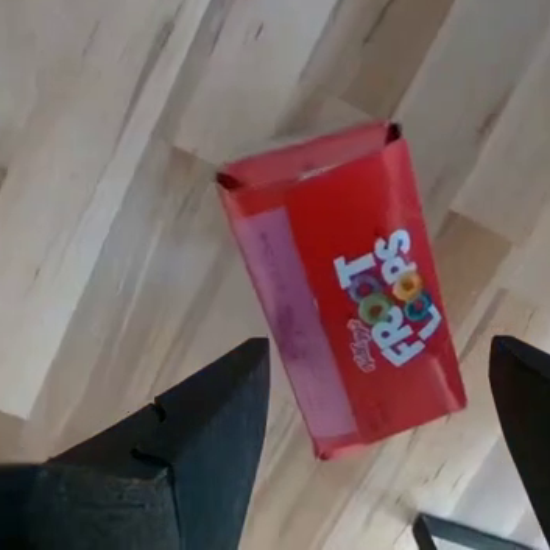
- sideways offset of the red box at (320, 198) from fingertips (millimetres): 14 to the left
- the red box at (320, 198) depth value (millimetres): 100
